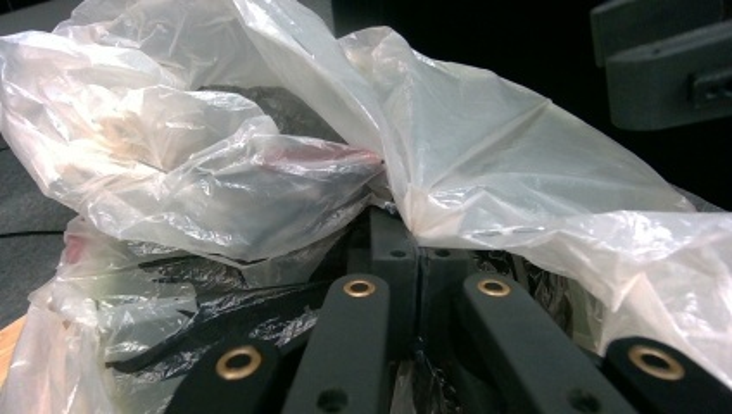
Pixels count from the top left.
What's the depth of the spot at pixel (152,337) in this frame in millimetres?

123

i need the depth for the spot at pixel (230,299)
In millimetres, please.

129

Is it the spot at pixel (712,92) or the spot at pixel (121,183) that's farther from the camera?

spot at pixel (121,183)

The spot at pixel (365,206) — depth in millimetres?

127

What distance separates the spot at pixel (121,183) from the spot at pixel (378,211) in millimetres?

91

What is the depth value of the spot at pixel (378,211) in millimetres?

118

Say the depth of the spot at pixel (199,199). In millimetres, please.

122

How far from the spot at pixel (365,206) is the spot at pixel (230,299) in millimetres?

56

